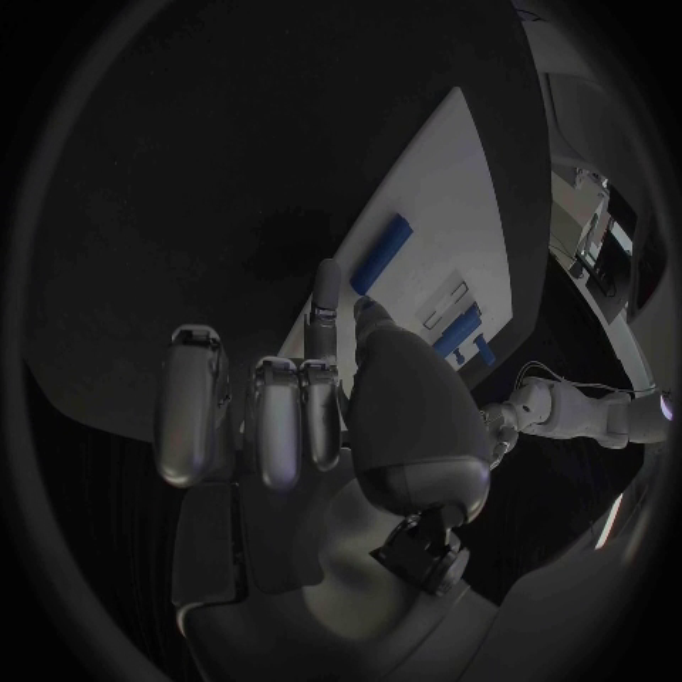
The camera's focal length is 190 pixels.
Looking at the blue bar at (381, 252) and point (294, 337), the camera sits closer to the blue bar at (381, 252).
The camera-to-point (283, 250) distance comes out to 11.3 cm.
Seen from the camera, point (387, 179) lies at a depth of 9.8 cm.
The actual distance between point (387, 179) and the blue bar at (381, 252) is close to 3.7 cm.
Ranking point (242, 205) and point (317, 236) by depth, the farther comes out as point (317, 236).
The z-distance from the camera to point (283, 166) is 8.1 cm.
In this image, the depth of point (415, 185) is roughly 10.3 cm.
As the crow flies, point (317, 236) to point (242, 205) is 4.8 cm.
